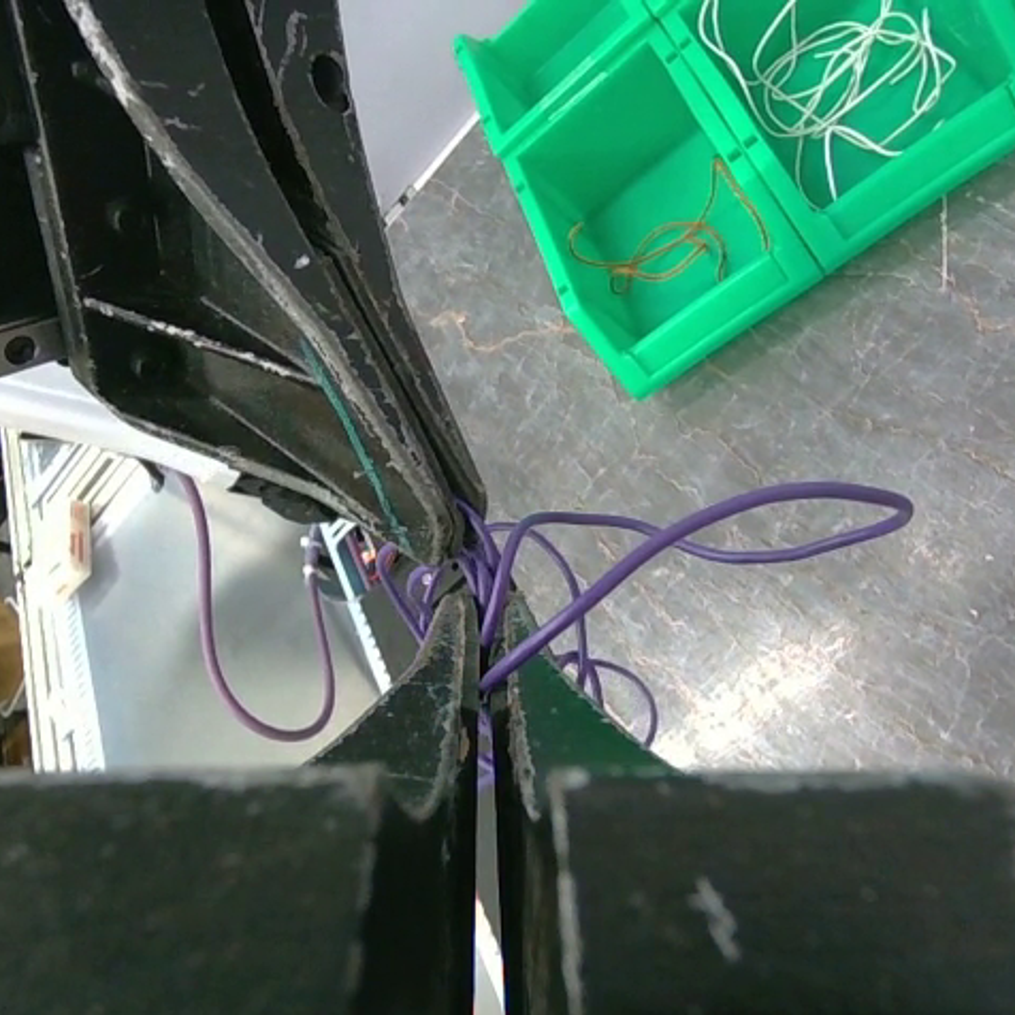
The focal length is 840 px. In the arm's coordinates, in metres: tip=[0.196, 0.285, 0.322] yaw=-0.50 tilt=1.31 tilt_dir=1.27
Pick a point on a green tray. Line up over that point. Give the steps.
Green tray: at (1001, 101)
Spot straight below the gripper: (896, 738)
Error right in the picture ≈ 0.105 m
Error up in the picture ≈ 0.271 m
Picture right, in the arm's axes = (cos(yaw), sin(yaw)) = (cos(-0.50), sin(-0.50)) = (0.878, -0.479)
Picture up, in the arm's axes = (-sin(yaw), cos(yaw)) = (0.479, 0.878)
Move = error right × picture right + error up × picture up = 0.105 × (0.878, -0.479) + 0.271 × (0.479, 0.878) = (0.222, 0.188) m
Goal = tip + move = (0.196, 0.285) + (0.222, 0.188) = (0.418, 0.473) m
Distance to move = √(0.222² + 0.188²) = 0.291 m
Already lined up (within 0.02 m)? 0.291 ≥ 0.02, so no
